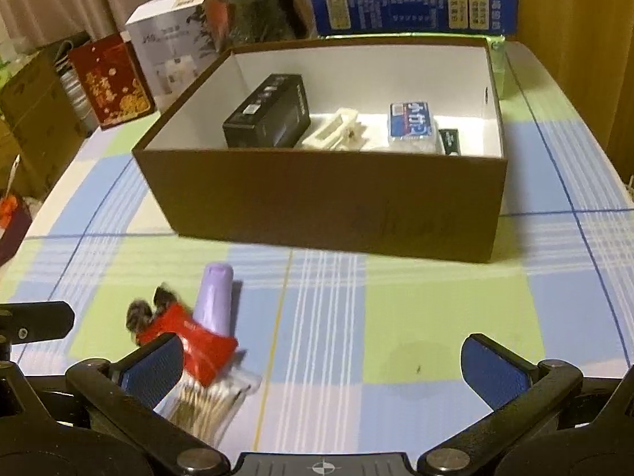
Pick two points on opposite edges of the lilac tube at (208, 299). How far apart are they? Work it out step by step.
Physical span ≈ 3.1 cm
Opposite edges: (196, 299), (232, 299)
Span in pixels = 232 − 196 = 36 px
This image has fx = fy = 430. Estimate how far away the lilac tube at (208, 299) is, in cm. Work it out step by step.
Distance from the camera = focal length × physical span ÷ span in pixels = 430 × 3.1 ÷ 36 = 37.0 cm
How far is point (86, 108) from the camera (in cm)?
135.5
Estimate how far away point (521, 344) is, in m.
0.306
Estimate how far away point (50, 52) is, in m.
1.268
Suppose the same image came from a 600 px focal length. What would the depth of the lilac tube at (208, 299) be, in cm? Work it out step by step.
Distance from the camera = focal length × physical span ÷ span in pixels = 600 × 3.1 ÷ 36 = 51.7 cm
